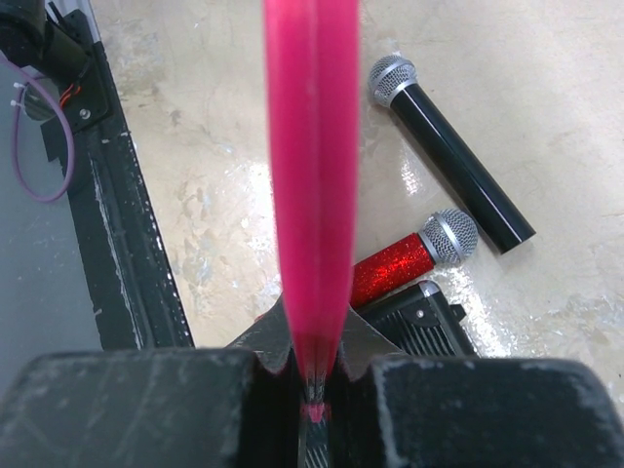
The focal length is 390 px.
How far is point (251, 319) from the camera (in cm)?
41.8
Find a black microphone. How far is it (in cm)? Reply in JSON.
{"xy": [393, 83], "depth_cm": 37.8}
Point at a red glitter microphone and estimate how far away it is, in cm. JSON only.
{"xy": [447, 238], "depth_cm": 33.2}
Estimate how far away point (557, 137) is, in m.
0.370
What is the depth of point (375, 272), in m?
0.356
